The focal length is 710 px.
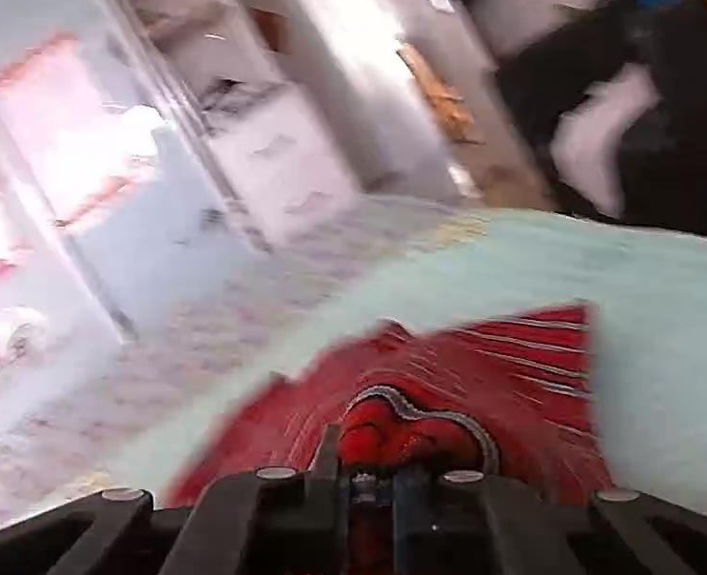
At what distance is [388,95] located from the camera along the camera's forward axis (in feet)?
9.358

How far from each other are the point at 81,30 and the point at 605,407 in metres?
2.253

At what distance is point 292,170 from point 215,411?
1.624 meters

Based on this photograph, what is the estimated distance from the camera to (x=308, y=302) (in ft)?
3.439

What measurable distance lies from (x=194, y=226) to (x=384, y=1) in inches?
47.00

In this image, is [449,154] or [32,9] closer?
[32,9]

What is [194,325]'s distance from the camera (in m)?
1.390

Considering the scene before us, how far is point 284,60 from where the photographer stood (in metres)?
2.709

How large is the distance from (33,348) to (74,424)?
45.79 inches

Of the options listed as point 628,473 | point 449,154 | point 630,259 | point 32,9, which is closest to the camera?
point 628,473

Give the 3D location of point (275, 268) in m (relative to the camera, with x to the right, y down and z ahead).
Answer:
(-0.156, -0.037, 1.413)

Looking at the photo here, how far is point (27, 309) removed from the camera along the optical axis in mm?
2227

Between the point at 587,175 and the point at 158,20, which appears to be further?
the point at 158,20

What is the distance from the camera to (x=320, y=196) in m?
2.369

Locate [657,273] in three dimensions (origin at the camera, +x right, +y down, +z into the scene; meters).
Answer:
(0.226, -0.010, 0.494)

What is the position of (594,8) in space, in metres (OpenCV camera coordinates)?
(0.603, -0.706, 1.622)

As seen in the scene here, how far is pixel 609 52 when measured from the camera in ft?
5.267

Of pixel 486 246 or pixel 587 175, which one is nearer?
pixel 486 246

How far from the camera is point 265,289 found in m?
1.289

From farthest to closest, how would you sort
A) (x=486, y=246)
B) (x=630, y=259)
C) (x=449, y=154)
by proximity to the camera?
1. (x=449, y=154)
2. (x=486, y=246)
3. (x=630, y=259)

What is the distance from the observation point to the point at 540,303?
57.2cm

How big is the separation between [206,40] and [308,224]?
2.699 feet

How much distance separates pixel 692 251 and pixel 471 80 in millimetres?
2089
